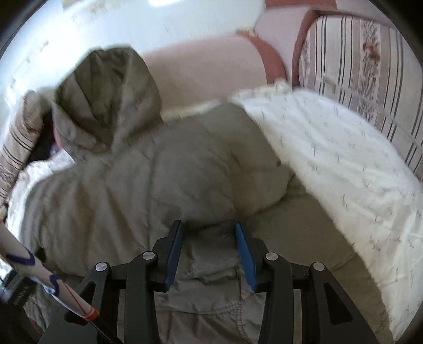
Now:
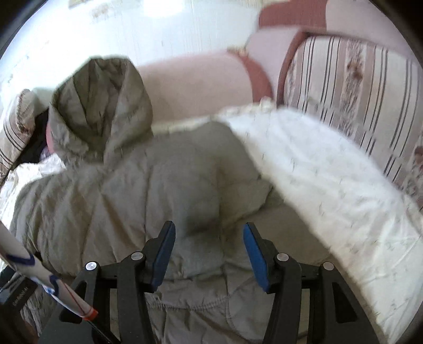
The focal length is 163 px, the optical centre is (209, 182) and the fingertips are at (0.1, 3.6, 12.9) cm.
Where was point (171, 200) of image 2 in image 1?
[178, 190]
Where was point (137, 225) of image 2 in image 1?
[141, 216]
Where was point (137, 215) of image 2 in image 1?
[141, 206]
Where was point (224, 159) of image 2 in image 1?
[238, 144]
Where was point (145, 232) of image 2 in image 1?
[148, 225]
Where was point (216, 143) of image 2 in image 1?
[229, 126]
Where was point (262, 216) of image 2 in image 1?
[283, 208]
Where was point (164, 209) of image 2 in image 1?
[170, 201]
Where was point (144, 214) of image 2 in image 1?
[148, 205]
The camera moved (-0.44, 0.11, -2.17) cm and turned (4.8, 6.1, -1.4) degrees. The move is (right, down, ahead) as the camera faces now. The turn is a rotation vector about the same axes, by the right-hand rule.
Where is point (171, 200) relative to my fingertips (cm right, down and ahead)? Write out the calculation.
Match in image 1: (178, 190)
Lens distortion: small
Without the rotation = (178, 190) rotated by (-4.8, -6.1, 1.4) degrees = (159, 203)
Shift in x = 159 - 171 = -12 px
Pixels from centre = 159 - 209 = -50 px
Depth = (focal length * move right - pixels from centre * move ahead) / shift = (163 * (-0.44) - (-50) * (-2.17)) / (-12) = (-71.72 - 108.5) / (-12) = -180.22 / (-12) = 15.0 cm
Right of the camera = (x - centre x) * depth / focal length = (171 - 209) * 15.0 / 163 = -3.5 cm
Down from the camera = (y - centre y) * depth / focal length = (200 - 182) * 15.0 / 163 = 1.7 cm
Offset = (right, down, depth) - fingertips = (-3.5, 1.7, 15.0) - (0.1, 3.6, 12.9) = (-3.6, -1.9, 2.1) cm
Would closing now pinch that exact spot? no
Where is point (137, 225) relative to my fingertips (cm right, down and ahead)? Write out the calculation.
Match in image 1: (141, 216)
Lens distortion: small
Without the rotation = (141, 216) rotated by (-4.8, -6.1, 1.4) degrees = (117, 231)
Shift in x = 117 - 137 = -20 px
Pixels from centre = 117 - 209 = -92 px
Depth = (focal length * move right - pixels from centre * move ahead) / shift = (163 * (-0.44) - (-92) * (-2.17)) / (-20) = (-71.72 - 199.64) / (-20) = -271.36 / (-20) = 13.6 cm
Right of the camera ≈ -6.6 cm
Down from the camera ≈ 3.9 cm
Offset = (right, down, depth) - fingertips = (-6.6, 3.9, 13.6) - (0.1, 3.6, 12.9) = (-6.7, 0.3, 0.7) cm
Would closing now pinch that exact spot? no
